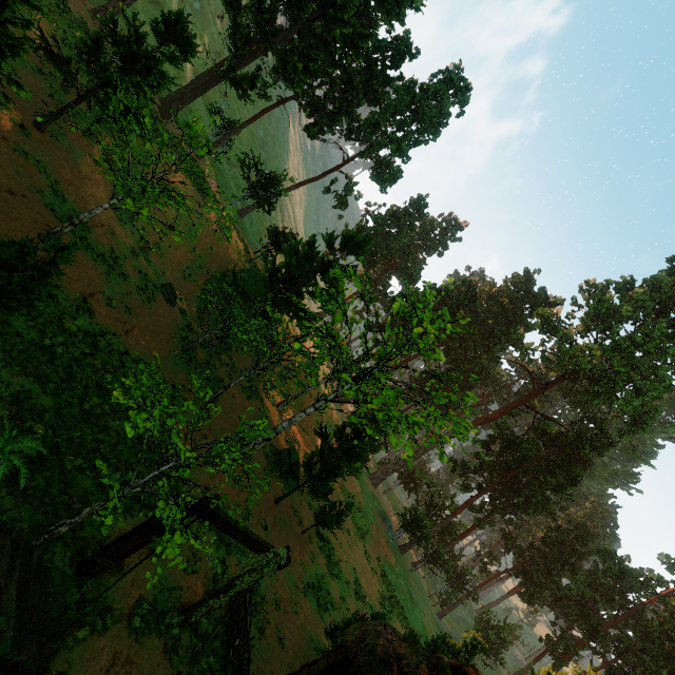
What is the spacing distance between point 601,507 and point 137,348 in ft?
264

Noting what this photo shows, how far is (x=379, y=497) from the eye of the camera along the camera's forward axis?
4731 centimetres

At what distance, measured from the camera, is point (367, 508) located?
37.7 m

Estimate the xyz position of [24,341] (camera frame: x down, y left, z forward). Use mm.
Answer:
(108, 9172, 9898)

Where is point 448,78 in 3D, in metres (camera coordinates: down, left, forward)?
(-28.03, -12.04, 36.53)

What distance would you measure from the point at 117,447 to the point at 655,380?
164 ft

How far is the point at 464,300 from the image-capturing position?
4581 centimetres

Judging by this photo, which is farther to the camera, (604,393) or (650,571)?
(650,571)

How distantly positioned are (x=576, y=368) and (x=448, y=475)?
138ft

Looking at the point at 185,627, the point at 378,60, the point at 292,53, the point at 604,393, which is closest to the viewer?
the point at 185,627

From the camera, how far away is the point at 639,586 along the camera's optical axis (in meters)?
44.1

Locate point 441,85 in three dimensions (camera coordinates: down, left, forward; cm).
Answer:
(-2758, -1139, 3700)

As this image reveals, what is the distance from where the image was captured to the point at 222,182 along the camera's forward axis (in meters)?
38.8

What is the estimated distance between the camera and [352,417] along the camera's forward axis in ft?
59.7

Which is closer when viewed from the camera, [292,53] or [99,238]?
[99,238]

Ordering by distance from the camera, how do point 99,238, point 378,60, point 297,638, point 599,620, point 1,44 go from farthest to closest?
point 599,620 > point 378,60 > point 99,238 > point 297,638 > point 1,44

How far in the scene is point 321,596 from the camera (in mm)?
18984

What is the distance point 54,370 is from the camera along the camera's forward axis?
10.3 meters

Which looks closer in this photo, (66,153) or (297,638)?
(297,638)

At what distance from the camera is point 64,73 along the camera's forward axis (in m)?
14.6

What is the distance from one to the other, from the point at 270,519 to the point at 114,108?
19.8 m

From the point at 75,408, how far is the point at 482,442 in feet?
153

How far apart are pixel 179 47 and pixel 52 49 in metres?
5.17
